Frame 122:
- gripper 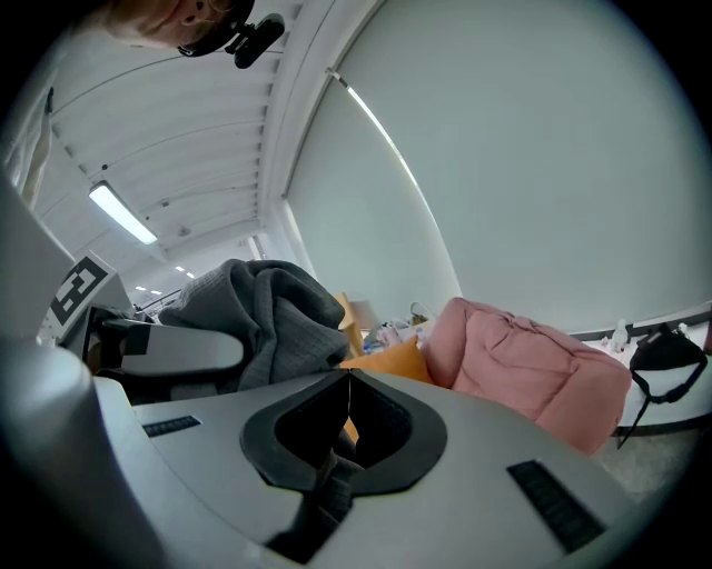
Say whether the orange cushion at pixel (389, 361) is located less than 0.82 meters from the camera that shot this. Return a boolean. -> true
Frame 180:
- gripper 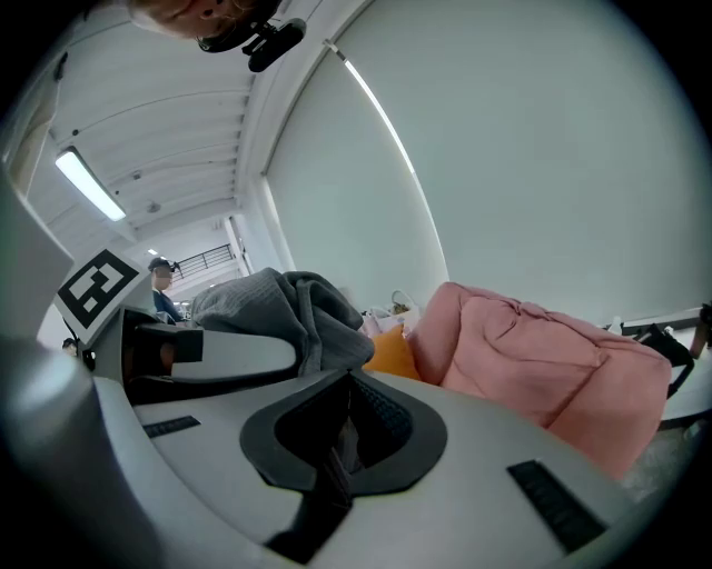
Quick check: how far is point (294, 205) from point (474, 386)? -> approximately 1.83 meters
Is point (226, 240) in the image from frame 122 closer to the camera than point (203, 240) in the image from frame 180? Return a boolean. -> true
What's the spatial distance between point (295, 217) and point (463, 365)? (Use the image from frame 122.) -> approximately 2.23 meters
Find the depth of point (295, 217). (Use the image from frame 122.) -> approximately 2.02 meters
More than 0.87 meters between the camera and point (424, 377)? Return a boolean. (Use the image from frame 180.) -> false
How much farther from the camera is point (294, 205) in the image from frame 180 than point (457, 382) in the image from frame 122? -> 1.04 meters
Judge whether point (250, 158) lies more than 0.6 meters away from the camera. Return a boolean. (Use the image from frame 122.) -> true
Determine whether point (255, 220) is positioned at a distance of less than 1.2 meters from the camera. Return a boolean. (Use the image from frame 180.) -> false
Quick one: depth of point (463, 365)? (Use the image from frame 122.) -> approximately 0.48 meters
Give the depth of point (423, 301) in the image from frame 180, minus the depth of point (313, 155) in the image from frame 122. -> -0.32 meters
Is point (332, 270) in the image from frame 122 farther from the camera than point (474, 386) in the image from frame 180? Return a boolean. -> true
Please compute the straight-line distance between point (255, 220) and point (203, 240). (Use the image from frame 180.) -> approximately 5.23 meters
